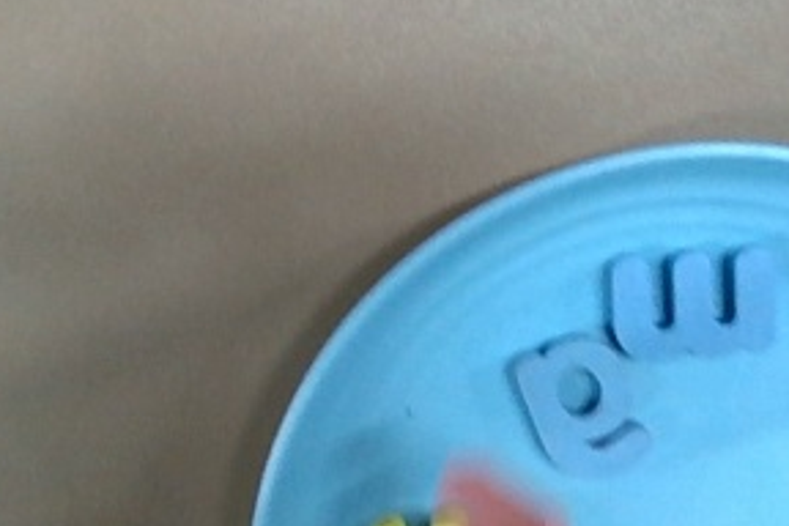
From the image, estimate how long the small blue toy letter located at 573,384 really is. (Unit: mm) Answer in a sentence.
The physical length of the small blue toy letter located at 573,384 comes to roughly 32 millimetres.
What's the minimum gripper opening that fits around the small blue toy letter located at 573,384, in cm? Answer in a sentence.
To grasp the small blue toy letter located at 573,384, the gripper must open about 2.3 centimetres.
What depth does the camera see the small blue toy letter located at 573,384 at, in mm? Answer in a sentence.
The small blue toy letter located at 573,384 sits 239 millimetres from the camera.
